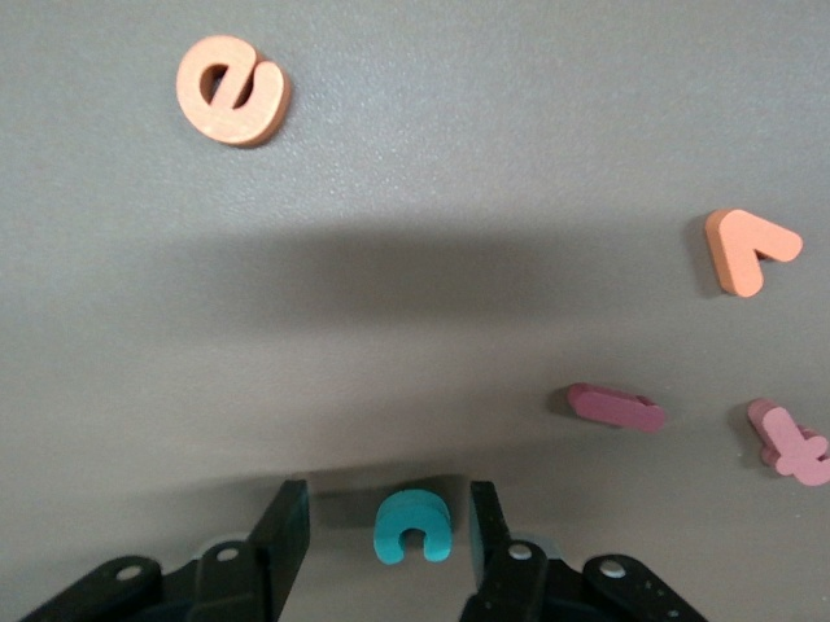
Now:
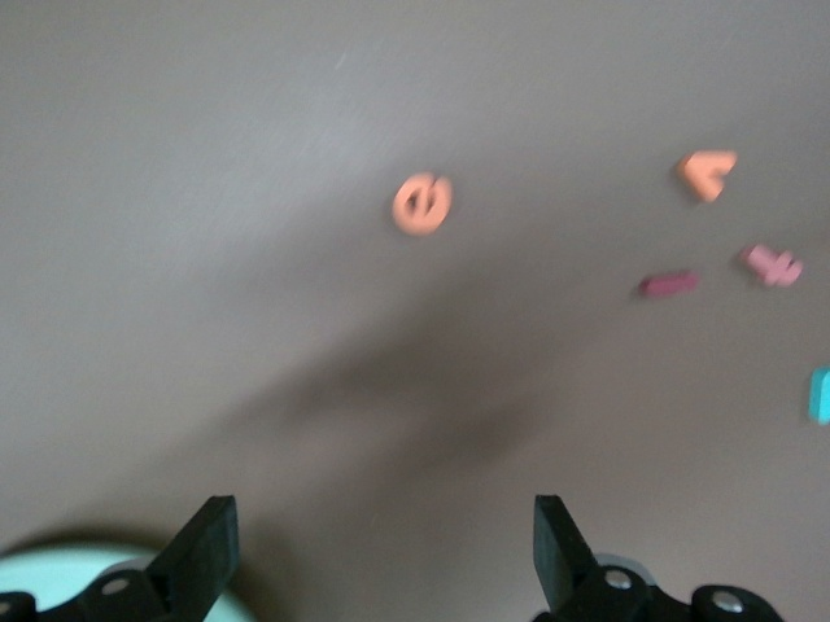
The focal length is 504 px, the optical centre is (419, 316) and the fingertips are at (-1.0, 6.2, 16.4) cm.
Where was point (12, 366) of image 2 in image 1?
out of view
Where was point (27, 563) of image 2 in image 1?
out of view
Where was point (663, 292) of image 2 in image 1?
[602, 414]
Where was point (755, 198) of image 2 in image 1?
[807, 328]
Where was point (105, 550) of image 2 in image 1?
out of view
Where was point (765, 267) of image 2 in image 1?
[782, 444]
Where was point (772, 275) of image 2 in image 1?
[788, 461]
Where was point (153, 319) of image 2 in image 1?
out of view
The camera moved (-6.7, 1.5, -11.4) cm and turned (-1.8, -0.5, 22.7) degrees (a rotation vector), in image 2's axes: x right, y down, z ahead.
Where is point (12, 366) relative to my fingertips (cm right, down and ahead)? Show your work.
Same point in image 1: out of view, so can't triangulate
Depth by eye ≈ 23.6 cm
Right of the camera ≈ -19.3 cm
Down from the camera ≈ 2.3 cm
Offset = (right, down, depth) - fingertips = (-19.3, 2.3, 23.6) - (-1.0, 6.2, 16.4) = (-18.3, -3.9, 7.2) cm
Would the fingertips close on that exact spot? no
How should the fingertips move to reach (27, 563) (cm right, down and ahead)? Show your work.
Same point in image 1: out of view, so can't triangulate
Depth by eye ≈ 23.0 cm
Right of the camera ≈ -18.0 cm
Down from the camera ≈ 11.4 cm
Offset = (right, down, depth) - fingertips = (-18.0, 11.4, 23.0) - (-1.0, 6.2, 16.4) = (-17.0, 5.2, 6.6) cm
Would the fingertips close on that exact spot? no
